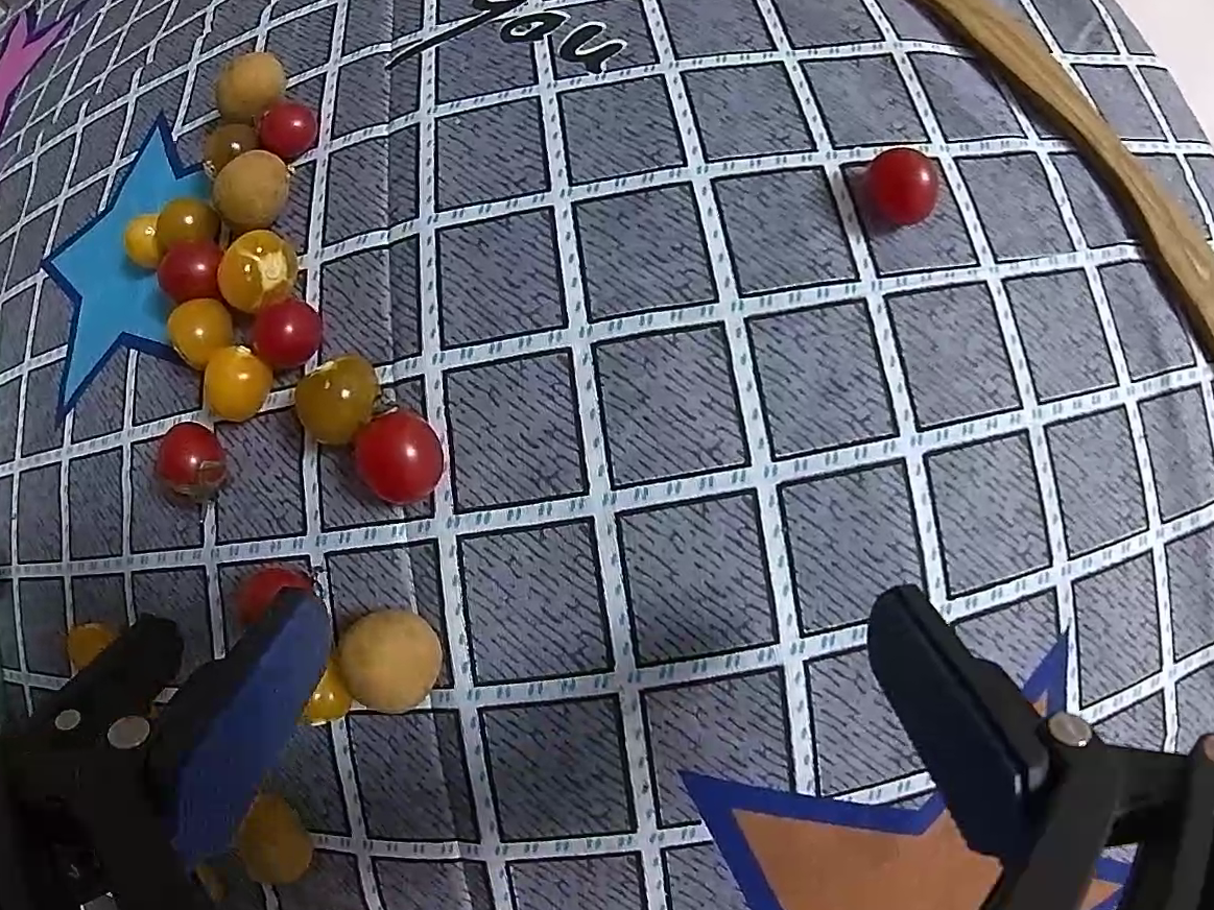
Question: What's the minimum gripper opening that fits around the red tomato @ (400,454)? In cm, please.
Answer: 2.2 cm

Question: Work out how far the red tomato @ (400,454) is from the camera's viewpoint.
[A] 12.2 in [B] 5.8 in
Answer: [B] 5.8 in

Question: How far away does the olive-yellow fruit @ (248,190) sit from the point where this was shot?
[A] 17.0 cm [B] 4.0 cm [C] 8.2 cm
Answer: [A] 17.0 cm

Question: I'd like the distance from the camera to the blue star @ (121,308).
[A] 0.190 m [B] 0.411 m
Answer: [A] 0.190 m

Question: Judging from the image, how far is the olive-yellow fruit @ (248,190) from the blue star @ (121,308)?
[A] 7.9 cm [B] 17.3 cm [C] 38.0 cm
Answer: [A] 7.9 cm

